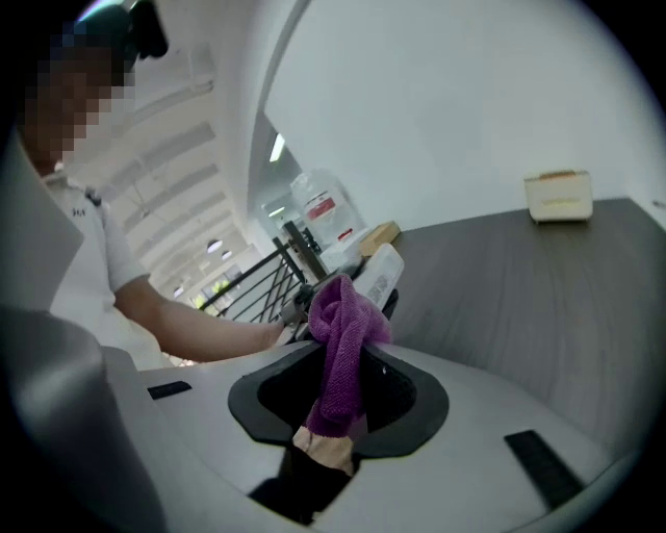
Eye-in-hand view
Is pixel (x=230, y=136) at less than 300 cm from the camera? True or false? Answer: true
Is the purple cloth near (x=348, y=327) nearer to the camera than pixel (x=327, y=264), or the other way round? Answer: purple cloth near (x=348, y=327)
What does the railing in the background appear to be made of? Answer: Dark painted metal
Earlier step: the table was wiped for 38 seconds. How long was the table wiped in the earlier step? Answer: The table was wiped for 38 seconds.
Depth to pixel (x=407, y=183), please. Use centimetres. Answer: 65
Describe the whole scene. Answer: A gripper is in the foreground with a bunched purple cloth at its opening, beside a dark grey tabletop with a few pale items on it. A person in a white short-sleeved top is on the left, with their face pixelated. Behind them are a dark railing, white walls and a high white ceiling.
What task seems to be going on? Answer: Someone seems to be handling a cloth with a gripper, perhaps to wipe the table.
